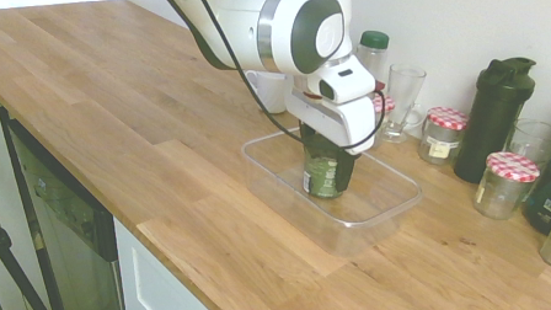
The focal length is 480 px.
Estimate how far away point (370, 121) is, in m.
0.664
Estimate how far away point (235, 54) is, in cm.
59.7
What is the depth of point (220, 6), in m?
0.581
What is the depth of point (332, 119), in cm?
69.7
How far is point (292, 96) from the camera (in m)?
0.785
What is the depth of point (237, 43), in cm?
58.3
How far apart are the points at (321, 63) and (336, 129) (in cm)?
13.5
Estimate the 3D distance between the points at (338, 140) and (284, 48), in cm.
18.8
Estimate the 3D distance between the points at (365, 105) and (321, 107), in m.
0.084
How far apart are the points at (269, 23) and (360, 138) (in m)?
0.204
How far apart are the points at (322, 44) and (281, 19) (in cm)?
5.8
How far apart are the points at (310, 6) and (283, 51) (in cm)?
5.6
